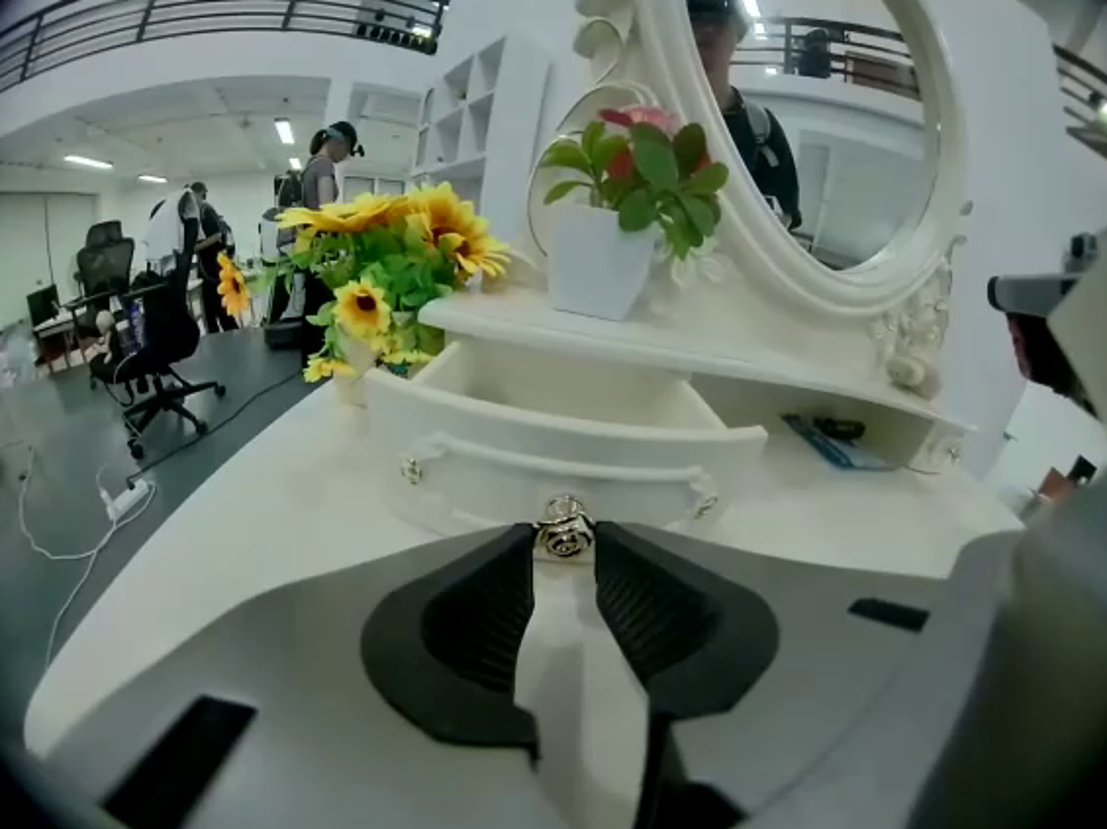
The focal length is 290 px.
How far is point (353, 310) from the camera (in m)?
0.142
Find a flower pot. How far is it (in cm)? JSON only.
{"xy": [600, 261], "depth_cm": 17.8}
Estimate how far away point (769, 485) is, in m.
0.211
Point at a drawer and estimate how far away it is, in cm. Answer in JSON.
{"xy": [524, 461], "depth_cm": 10.6}
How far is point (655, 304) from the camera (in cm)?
26.9
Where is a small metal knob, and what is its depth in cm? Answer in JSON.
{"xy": [565, 532], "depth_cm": 10.7}
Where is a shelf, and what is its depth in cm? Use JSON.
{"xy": [720, 349], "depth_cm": 19.0}
